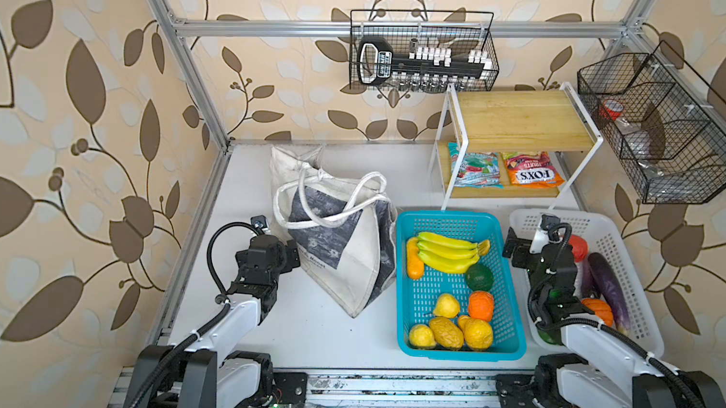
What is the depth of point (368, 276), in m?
0.82
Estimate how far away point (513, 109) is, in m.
0.84
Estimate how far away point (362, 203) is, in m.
0.78
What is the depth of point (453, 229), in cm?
95.1
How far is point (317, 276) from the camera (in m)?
0.92
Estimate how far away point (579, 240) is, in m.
0.94
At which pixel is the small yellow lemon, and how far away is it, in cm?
(421, 336), 77.9 cm
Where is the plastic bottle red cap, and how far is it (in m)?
(635, 141), 0.726 m
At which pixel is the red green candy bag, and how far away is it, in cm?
(478, 170), 90.5 cm
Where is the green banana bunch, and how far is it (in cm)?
(440, 252), 91.6 cm
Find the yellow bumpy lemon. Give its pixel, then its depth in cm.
(445, 331), 79.1 cm
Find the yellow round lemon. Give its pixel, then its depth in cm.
(478, 333), 77.5 cm
